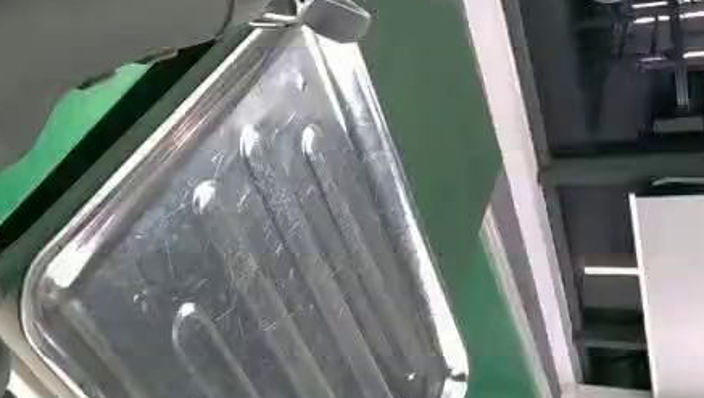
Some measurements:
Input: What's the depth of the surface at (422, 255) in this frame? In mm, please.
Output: 415 millimeters.
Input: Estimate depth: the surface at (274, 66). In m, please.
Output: 0.298 meters.
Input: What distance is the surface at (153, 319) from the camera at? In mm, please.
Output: 229 millimeters.
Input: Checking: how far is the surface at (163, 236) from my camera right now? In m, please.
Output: 0.235 meters.
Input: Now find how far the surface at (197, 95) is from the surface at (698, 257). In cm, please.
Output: 248.4 centimeters.
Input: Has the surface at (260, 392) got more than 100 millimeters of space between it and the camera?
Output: Yes.
